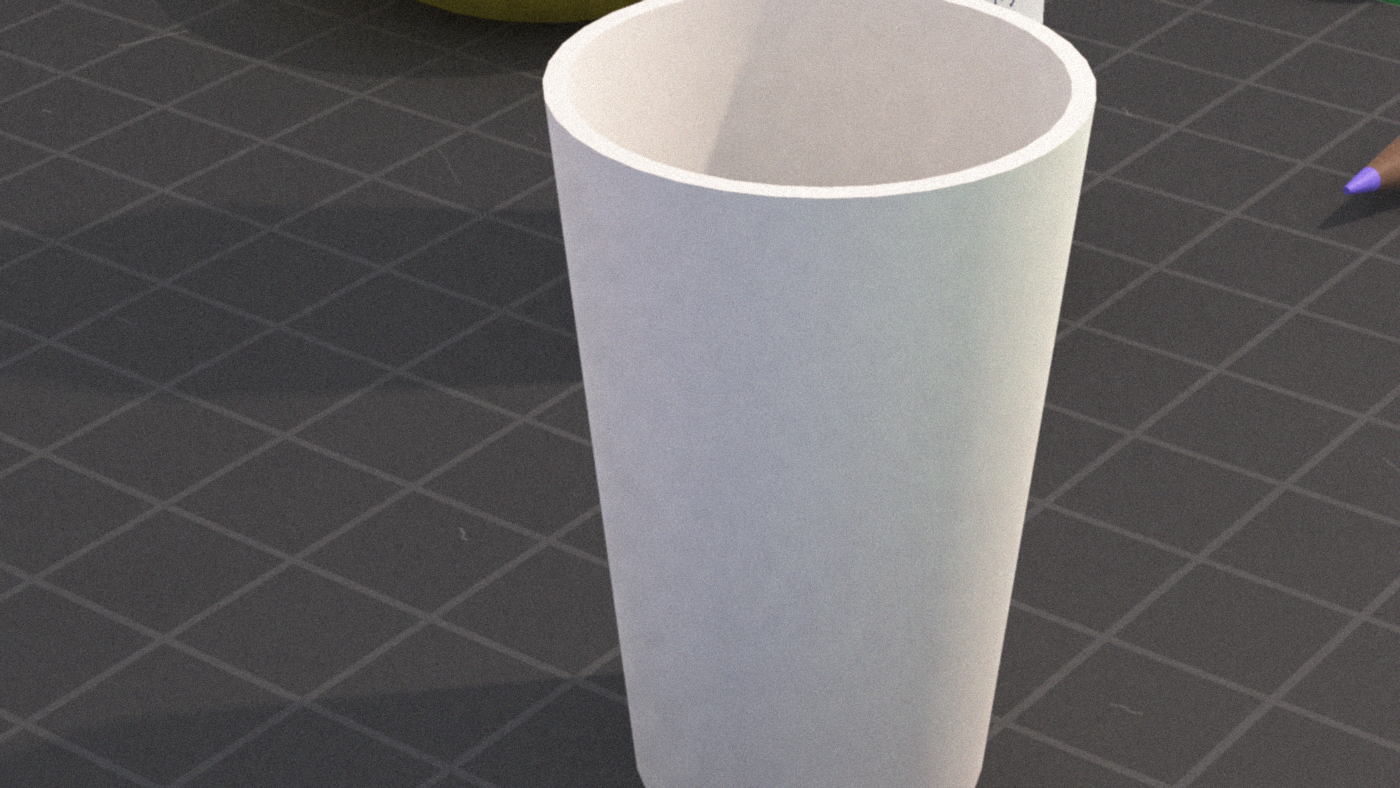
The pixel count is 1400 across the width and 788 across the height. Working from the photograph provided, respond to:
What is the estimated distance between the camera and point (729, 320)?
0.411 meters

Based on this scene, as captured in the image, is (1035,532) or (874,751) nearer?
(874,751)

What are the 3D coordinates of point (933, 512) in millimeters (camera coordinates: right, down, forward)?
(30, 15, 430)

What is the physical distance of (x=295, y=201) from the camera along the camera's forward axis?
2.106ft

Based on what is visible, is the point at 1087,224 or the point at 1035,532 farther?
the point at 1087,224

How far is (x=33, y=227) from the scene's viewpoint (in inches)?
24.89

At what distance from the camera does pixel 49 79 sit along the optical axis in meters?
0.694

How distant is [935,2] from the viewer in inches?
17.90

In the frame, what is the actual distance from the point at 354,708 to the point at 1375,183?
240 millimetres

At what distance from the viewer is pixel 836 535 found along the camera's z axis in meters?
0.428

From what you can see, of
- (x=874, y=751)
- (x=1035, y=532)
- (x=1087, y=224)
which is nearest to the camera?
(x=874, y=751)

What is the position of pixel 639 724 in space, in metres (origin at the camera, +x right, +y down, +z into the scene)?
(-0.008, 0.046, 0.466)

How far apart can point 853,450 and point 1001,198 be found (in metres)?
0.038

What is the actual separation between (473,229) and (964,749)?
0.203 meters

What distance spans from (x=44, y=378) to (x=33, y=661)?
9.0cm

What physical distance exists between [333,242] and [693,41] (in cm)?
18.3

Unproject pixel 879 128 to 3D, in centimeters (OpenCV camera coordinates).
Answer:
(2.5, -3.7, 46.5)

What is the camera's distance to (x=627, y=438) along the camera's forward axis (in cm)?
43.4

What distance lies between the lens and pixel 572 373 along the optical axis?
58.1 cm

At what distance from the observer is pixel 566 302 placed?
604mm

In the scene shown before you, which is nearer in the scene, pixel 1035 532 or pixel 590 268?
pixel 590 268

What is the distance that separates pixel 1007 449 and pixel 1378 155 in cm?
22.4

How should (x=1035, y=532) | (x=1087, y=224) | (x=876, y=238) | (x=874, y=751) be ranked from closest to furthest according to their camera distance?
(x=876, y=238)
(x=874, y=751)
(x=1035, y=532)
(x=1087, y=224)
